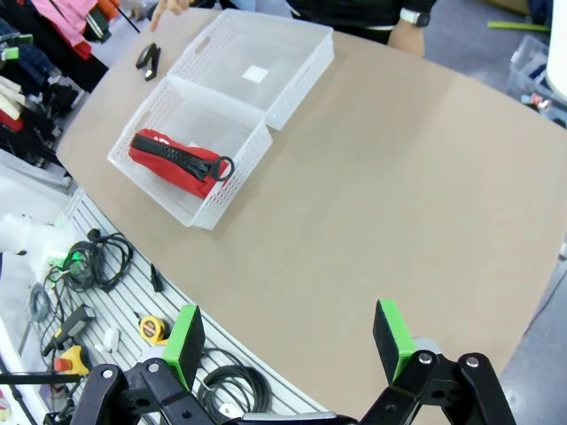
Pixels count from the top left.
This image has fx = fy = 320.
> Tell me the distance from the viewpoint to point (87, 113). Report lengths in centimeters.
The depth is 80.5 cm.
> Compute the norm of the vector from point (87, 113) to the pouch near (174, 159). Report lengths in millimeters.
About 561 mm.
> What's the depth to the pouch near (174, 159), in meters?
About 0.493 m.
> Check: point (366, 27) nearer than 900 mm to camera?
Yes.
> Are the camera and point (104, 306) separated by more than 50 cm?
Yes.
